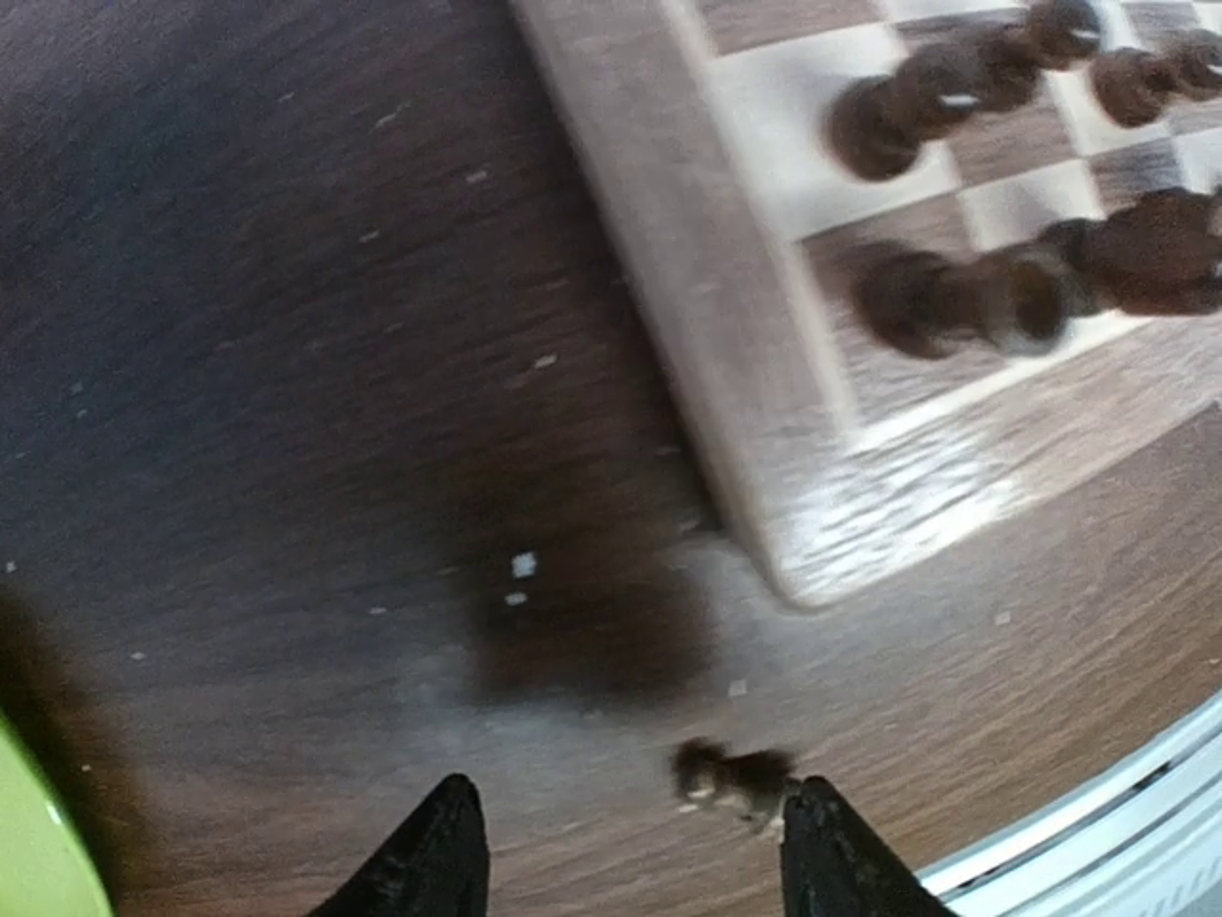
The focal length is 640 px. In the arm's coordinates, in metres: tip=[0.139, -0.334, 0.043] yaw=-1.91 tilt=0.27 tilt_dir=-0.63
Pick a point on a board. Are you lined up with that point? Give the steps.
Board: at (854, 457)
Going straight down, the gripper lands at: (621, 705)
Gap right in the picture ≈ 0.034 m
Gap up in the picture ≈ 0.055 m
Picture right, in the arm's axes = (cos(yaw), sin(yaw)) = (cos(-1.91), sin(-1.91)) = (-0.333, -0.943)
Picture up, in the arm's axes = (-sin(yaw), cos(yaw)) = (0.943, -0.333)
Move = gap right × picture right + gap up × picture up = 0.034 × (-0.333, -0.943) + 0.055 × (0.943, -0.333) = (0.041, -0.050) m
New position = tip + move = (0.139, -0.334) + (0.041, -0.050) = (0.180, -0.384) m
Distance to move = √(0.041² + (-0.050)²) = 0.065 m
Lined up (within 0.02 m)? 0.065 ≥ 0.02, so no
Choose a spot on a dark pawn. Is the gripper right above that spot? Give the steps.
Dark pawn: at (881, 125)
Going straight down, the gripper lands at: (621, 705)
Gap right in the picture ≈ 0.033 m
Gap up in the picture ≈ 0.103 m
Picture right, in the arm's axes = (cos(yaw), sin(yaw)) = (cos(-1.91), sin(-1.91)) = (-0.333, -0.943)
Picture up, in the arm's axes = (-sin(yaw), cos(yaw)) = (0.943, -0.333)
Move = gap right × picture right + gap up × picture up = 0.033 × (-0.333, -0.943) + 0.103 × (0.943, -0.333) = (0.086, -0.065) m
New position = tip + move = (0.139, -0.334) + (0.086, -0.065) = (0.225, -0.399) m
Distance to move = √(0.086² + (-0.065)²) = 0.108 m
Lined up (within 0.02 m)? 0.108 ≥ 0.02, so no
